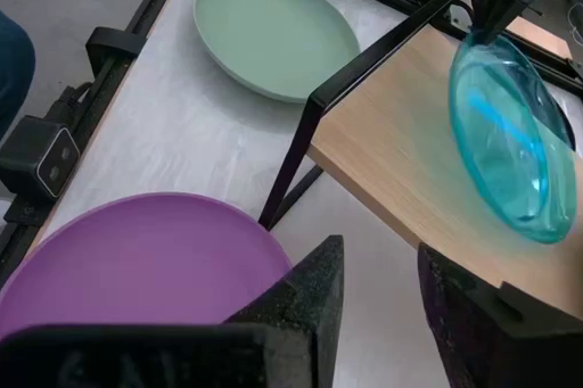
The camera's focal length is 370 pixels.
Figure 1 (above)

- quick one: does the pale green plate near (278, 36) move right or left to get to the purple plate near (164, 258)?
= left
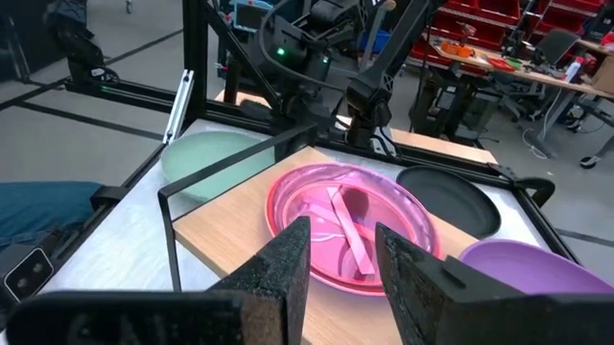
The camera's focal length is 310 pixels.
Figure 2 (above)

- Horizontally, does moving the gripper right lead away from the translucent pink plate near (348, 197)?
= no
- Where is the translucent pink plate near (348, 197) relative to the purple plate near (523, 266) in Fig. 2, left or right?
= left
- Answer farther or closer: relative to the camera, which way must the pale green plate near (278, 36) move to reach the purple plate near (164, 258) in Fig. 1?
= closer
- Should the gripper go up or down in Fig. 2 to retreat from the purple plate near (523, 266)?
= up
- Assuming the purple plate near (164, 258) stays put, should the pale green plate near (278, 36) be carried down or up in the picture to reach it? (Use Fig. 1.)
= down
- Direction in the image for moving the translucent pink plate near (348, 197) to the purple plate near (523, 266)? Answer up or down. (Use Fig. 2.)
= down
